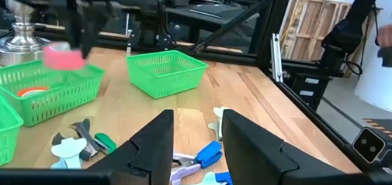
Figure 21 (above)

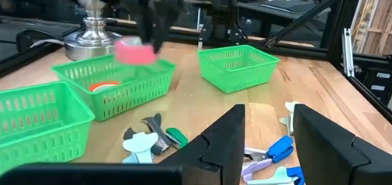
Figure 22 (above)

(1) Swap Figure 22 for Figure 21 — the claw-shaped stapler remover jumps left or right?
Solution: left
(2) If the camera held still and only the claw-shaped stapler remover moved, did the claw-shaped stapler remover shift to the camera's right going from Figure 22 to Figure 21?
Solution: no
